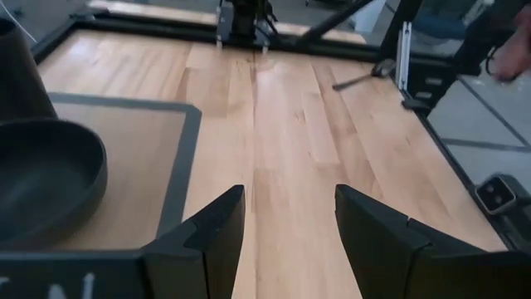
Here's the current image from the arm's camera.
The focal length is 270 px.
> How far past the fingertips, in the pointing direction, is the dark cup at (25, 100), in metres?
Looks like 0.242 m.
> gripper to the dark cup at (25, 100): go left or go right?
The answer is left.
